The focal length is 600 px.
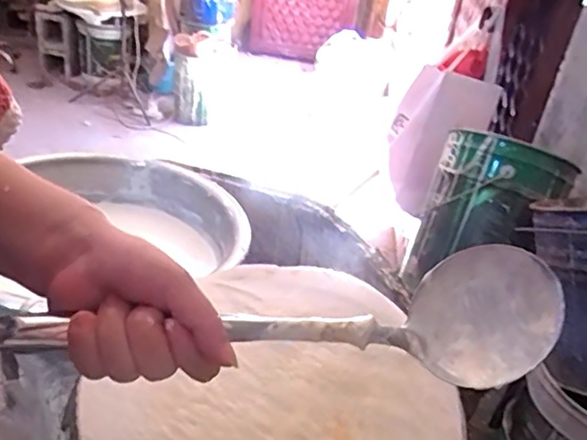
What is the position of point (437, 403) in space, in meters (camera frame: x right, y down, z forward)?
(0.149, 0.190, 0.622)

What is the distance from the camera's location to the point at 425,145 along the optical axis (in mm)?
1521

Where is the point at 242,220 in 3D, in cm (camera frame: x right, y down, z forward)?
(-9.7, 0.2, 113.7)

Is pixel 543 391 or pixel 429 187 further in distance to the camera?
pixel 429 187

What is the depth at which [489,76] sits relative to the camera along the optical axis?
157.7cm

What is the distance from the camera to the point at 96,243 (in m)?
0.330

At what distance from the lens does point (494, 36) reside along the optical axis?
5.487ft

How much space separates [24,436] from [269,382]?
115.2cm

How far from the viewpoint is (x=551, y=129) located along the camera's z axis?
1645 millimetres

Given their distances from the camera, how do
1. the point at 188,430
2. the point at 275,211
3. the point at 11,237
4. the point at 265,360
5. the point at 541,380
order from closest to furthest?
the point at 11,237 → the point at 188,430 → the point at 265,360 → the point at 541,380 → the point at 275,211

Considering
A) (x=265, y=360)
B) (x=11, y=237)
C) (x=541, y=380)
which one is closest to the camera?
(x=11, y=237)

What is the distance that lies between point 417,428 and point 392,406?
31mm

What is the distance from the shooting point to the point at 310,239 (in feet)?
4.442

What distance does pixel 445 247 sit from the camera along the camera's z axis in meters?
1.286

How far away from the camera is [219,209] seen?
1.168 meters

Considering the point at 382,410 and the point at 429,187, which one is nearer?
the point at 382,410

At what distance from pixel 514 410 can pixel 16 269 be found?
48.02 inches

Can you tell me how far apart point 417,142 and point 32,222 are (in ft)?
4.306

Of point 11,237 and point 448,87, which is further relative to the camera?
point 448,87

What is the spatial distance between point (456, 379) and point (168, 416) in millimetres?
311

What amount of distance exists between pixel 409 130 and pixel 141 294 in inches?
53.48

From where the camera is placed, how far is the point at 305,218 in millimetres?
1354

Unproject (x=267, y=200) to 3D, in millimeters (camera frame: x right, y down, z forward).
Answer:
(-62, -47, 1429)
